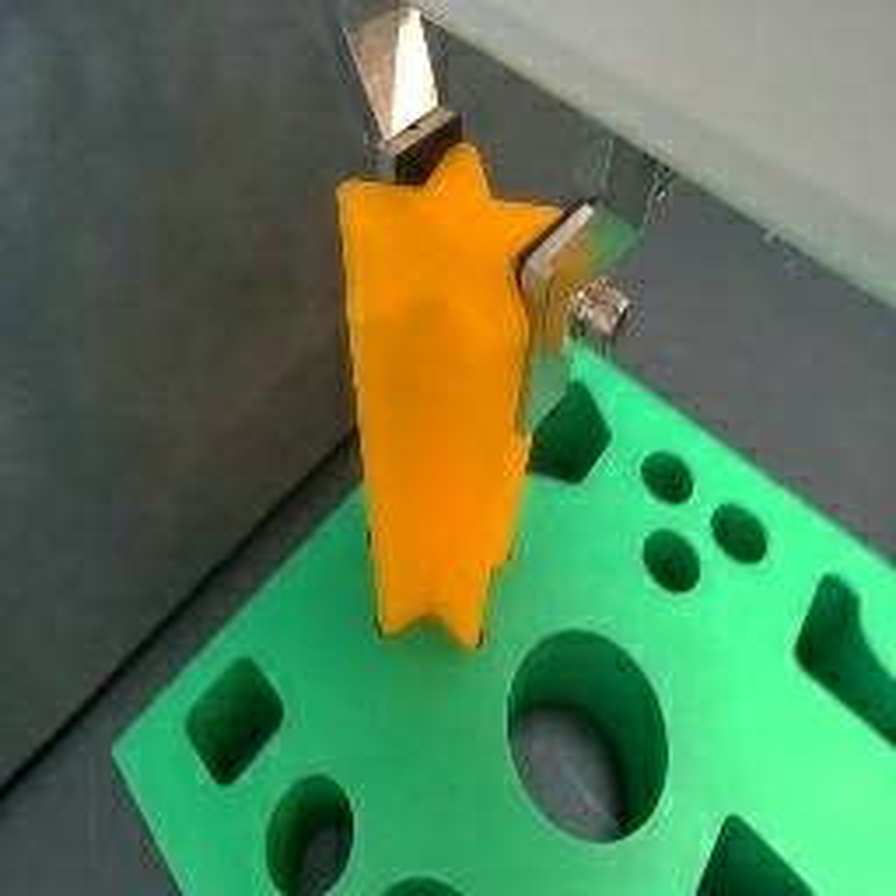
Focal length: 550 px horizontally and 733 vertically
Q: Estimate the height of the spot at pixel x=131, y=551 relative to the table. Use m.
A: 0.021
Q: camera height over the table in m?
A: 0.232
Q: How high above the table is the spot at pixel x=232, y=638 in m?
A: 0.050
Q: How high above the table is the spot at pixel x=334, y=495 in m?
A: 0.000
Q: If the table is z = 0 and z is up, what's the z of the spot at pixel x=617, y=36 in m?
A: 0.205
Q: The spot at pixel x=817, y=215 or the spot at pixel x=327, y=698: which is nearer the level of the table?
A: spot at pixel x=327, y=698
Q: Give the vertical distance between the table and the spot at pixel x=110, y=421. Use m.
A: 0.054
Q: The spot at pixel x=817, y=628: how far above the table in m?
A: 0.025
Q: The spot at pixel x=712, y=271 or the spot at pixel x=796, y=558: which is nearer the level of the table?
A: spot at pixel x=712, y=271
